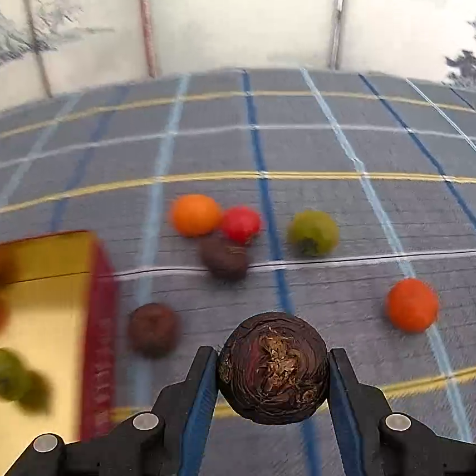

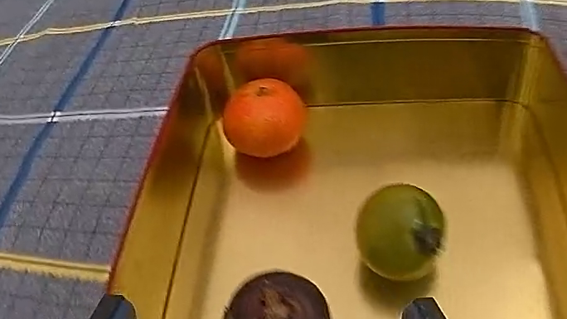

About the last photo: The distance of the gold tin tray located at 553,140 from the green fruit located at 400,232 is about 3.9 inches.
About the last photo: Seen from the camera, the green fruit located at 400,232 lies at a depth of 7.0 inches.
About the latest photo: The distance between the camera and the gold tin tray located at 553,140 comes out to 8.3 inches.
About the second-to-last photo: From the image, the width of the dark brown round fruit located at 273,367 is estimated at 1.4 inches.
